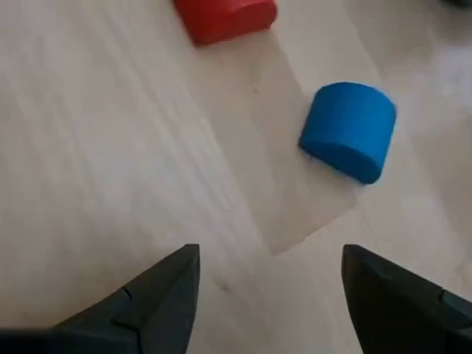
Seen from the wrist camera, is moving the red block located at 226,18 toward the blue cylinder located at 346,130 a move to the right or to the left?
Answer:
right
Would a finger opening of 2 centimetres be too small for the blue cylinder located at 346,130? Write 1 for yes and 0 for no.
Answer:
1
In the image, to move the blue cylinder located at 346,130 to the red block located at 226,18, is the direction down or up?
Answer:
up
